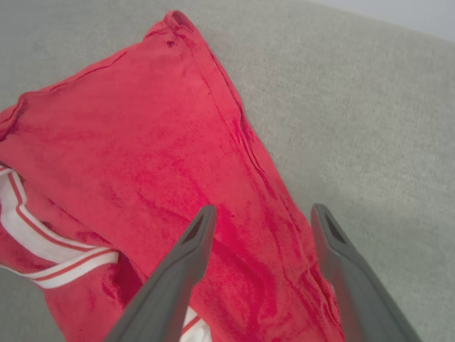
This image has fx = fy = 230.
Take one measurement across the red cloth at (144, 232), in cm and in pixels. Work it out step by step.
Physical size ≈ 21.0 cm
Edge pixels: (37, 285), (275, 168)
Size in pixels = √((275 - 37)² + (285 - 168)²) = 265 px
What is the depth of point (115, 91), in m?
0.240
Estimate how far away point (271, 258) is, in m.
0.177
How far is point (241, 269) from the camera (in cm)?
17.7
